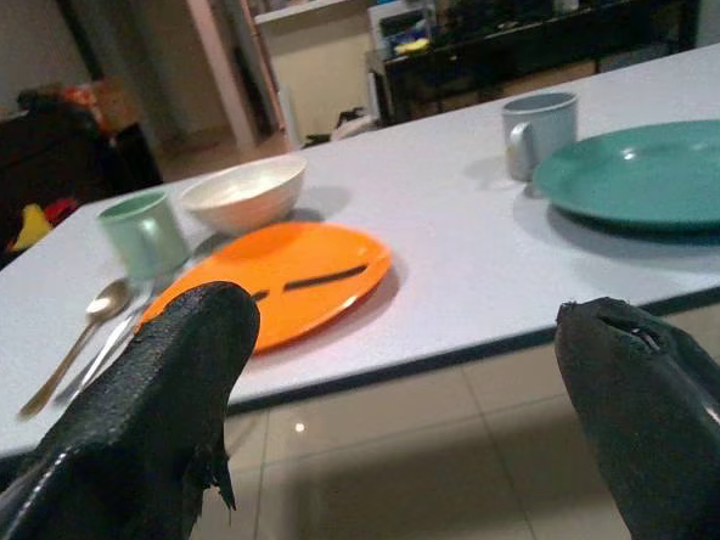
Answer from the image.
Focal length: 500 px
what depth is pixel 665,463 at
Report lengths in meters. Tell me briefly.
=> In this image, the depth of pixel 665,463 is roughly 0.065 meters.
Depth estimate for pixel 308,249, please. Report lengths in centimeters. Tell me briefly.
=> The estimated depth of pixel 308,249 from the camera is 50.6 centimeters.
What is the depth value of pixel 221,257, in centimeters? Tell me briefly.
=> The camera is separated from pixel 221,257 by 52.7 centimeters.
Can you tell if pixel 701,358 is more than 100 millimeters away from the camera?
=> No
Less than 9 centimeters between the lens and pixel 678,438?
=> Yes
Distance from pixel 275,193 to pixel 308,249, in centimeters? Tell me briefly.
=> Between pixel 308,249 and pixel 275,193, the distance is 7.8 centimeters.
